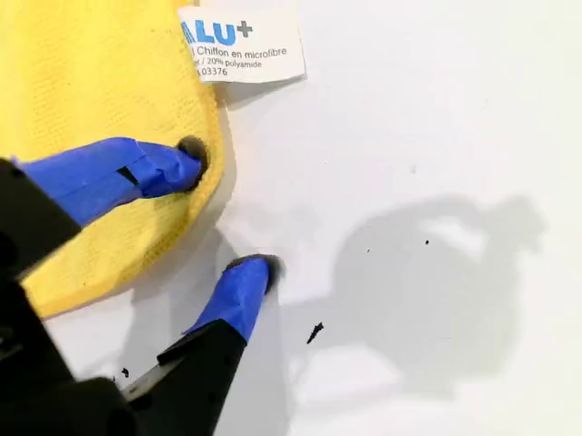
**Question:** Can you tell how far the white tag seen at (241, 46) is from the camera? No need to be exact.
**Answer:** roughly 14 cm

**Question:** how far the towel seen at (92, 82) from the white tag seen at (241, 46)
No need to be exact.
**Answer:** roughly 7 cm

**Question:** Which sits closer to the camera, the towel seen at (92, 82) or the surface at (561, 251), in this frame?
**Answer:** the surface at (561, 251)

